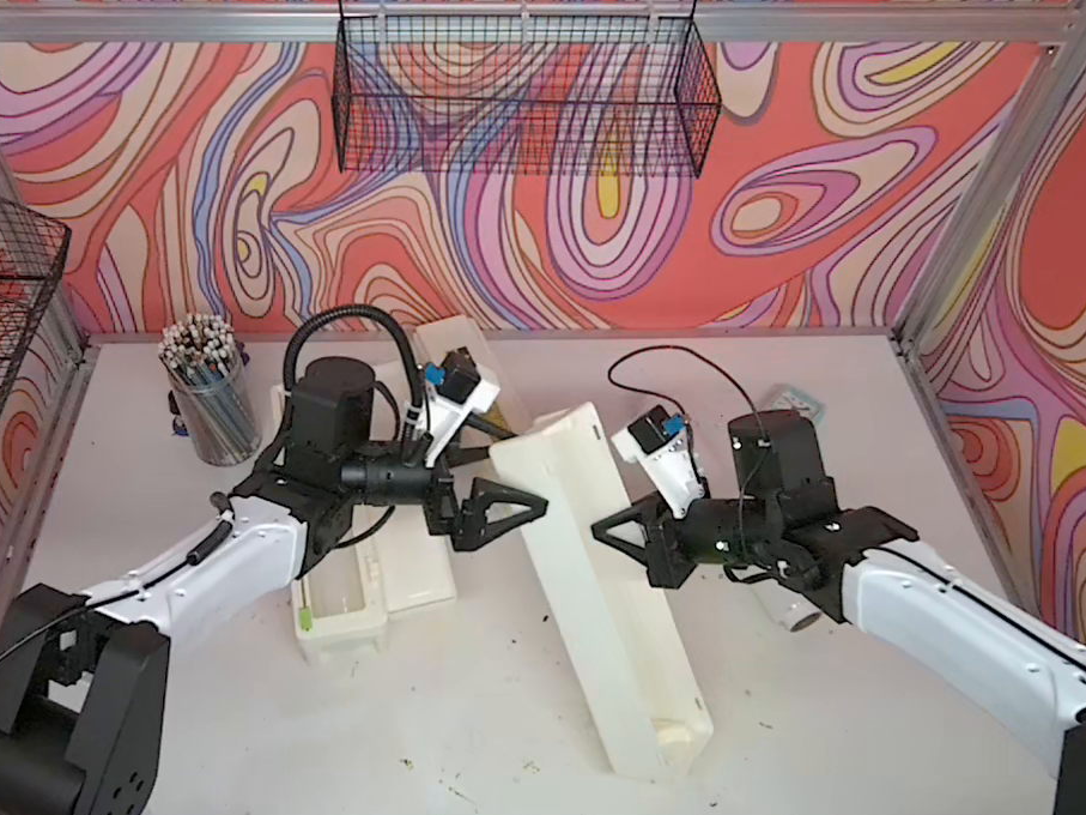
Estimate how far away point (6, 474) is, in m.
1.099
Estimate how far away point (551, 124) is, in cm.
102.5
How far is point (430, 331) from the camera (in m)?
1.214
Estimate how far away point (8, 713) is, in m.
0.472
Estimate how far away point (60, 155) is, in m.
1.036
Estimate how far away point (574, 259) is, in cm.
117.9
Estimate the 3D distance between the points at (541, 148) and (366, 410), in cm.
50.8
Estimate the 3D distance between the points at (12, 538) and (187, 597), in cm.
66.7
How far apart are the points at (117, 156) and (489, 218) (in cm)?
45.7
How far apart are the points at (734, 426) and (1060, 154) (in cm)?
59.7
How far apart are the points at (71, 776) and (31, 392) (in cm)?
82.5
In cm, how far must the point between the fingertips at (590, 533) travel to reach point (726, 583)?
13.6
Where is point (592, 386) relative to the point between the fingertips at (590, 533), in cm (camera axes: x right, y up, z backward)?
-1.3, 13.7, 9.3
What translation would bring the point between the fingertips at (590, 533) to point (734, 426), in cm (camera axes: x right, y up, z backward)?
9.6, 10.4, 12.9
